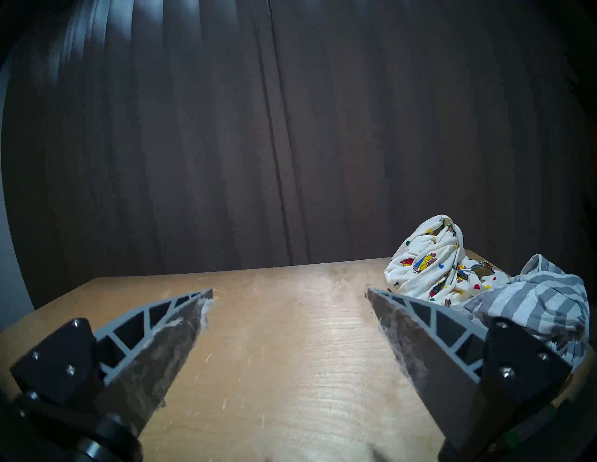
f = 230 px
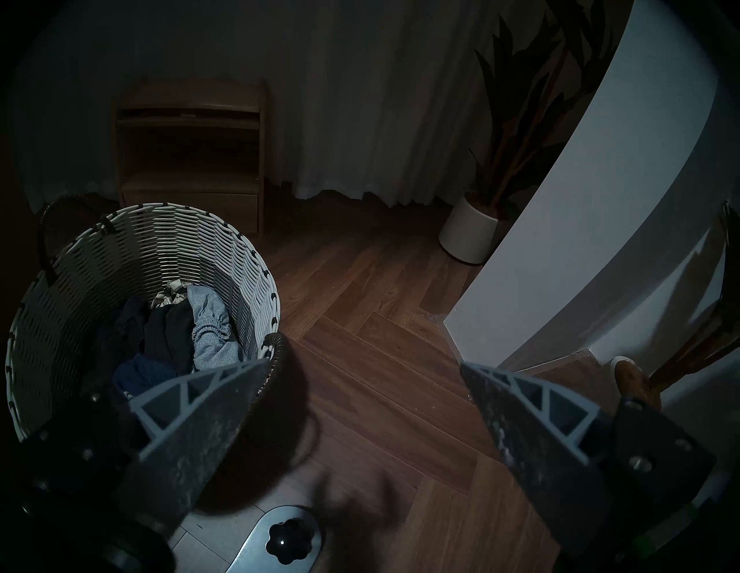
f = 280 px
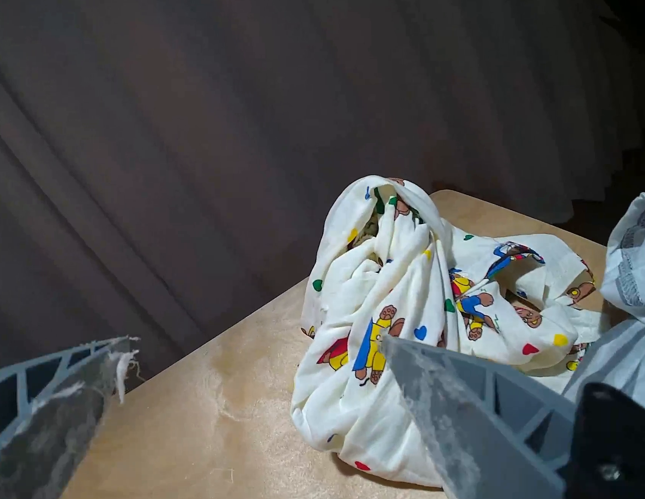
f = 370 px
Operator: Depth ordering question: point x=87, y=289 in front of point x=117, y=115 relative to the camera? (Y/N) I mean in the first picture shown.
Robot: Y
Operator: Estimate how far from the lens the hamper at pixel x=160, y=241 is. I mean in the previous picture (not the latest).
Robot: 435 mm
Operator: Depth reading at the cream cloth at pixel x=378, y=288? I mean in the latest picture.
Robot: 236 mm
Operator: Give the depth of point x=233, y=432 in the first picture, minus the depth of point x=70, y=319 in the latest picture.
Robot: -603 mm
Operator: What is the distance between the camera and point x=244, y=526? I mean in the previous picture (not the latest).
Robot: 392 mm
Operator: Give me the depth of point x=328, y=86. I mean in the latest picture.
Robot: 910 mm
